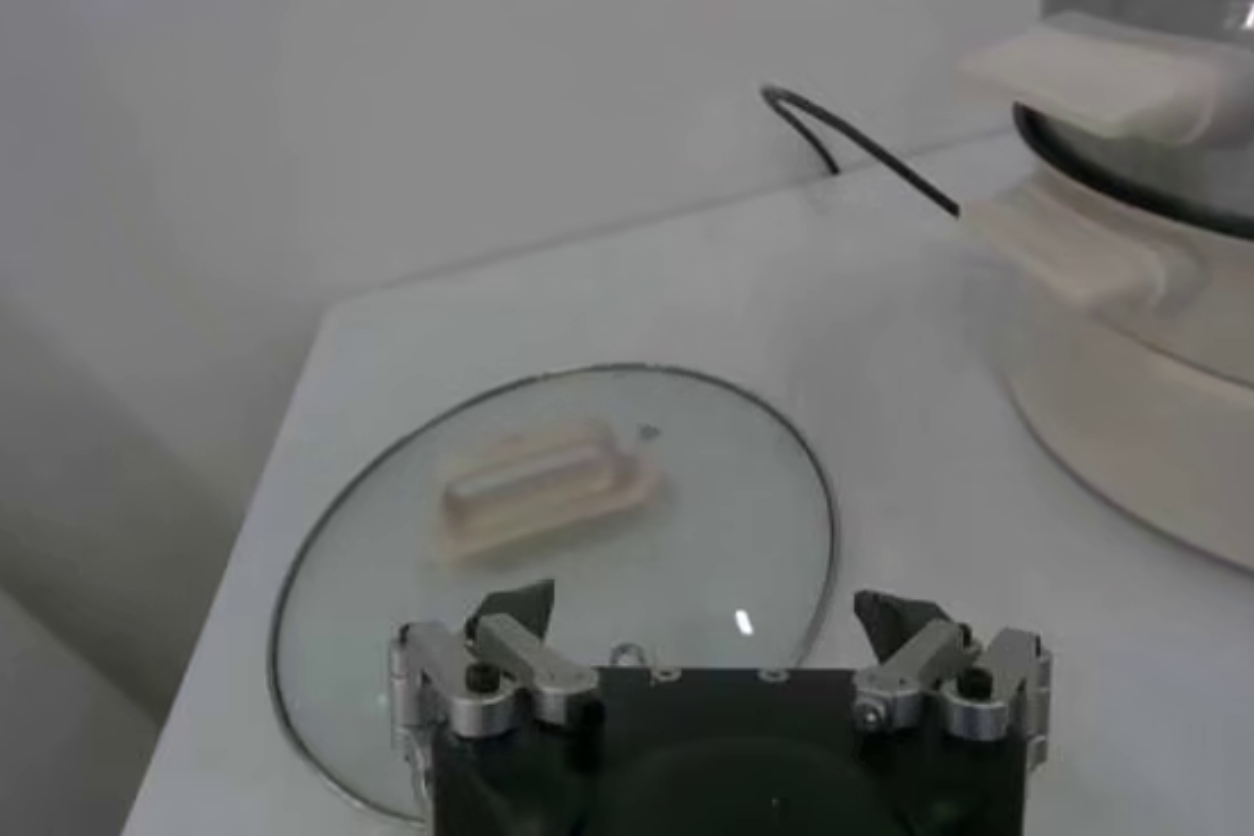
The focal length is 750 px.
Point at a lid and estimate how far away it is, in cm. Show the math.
Position in the image: (621, 480)
Opposite edges: (270, 676), (814, 458)
Size in pixels = √((814 − 270)² + (676 − 458)²) = 586 px
True size ≈ 28.2 cm
Depth = focal length × true size / size in pixels = 750 × 28.2 / 586 = 36.1 cm
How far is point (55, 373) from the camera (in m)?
0.63
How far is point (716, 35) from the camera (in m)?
0.58
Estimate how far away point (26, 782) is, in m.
0.56
